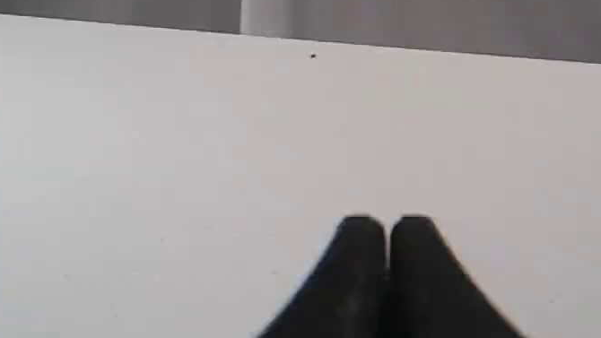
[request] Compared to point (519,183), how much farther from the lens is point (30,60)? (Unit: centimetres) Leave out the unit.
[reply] 12.5
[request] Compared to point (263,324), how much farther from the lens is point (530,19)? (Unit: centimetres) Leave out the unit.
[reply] 100.0
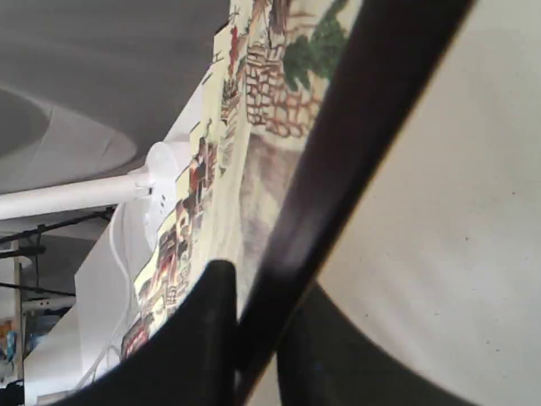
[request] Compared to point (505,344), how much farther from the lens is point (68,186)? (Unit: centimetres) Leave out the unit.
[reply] 31.3
